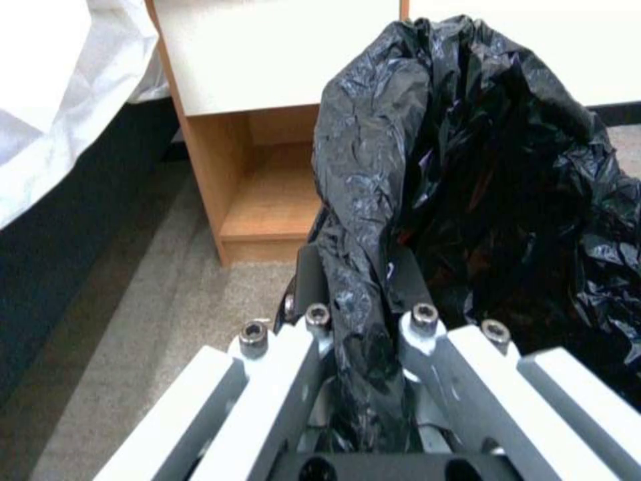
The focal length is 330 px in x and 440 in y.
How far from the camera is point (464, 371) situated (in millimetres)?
80

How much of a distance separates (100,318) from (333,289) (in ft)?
2.513

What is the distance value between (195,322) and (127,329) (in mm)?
146

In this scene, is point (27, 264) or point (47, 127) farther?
point (27, 264)

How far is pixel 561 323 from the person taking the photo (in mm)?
197

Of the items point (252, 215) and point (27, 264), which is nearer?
point (27, 264)

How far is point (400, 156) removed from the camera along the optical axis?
12.3cm

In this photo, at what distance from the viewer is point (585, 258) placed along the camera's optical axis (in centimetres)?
18.5

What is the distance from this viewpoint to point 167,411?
7.3cm

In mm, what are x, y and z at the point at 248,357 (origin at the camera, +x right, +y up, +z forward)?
(-20, -25, 94)

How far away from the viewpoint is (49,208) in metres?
0.418

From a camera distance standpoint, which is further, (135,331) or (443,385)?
(135,331)

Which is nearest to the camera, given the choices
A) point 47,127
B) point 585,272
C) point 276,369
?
point 276,369

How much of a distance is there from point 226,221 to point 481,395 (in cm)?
70.7

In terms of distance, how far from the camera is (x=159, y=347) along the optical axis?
2.086 ft

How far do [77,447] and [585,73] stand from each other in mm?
1286

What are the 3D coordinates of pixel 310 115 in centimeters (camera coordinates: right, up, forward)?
(-2.0, 25.0, 87.3)

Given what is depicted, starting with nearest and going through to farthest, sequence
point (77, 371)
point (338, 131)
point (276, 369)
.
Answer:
point (276, 369) → point (338, 131) → point (77, 371)

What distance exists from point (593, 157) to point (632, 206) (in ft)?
0.096

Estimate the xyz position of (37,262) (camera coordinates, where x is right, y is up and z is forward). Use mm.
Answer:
(-350, -21, 403)

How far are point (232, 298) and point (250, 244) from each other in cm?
9.8

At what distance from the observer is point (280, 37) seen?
1.613 feet

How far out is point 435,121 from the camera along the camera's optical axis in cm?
15.1
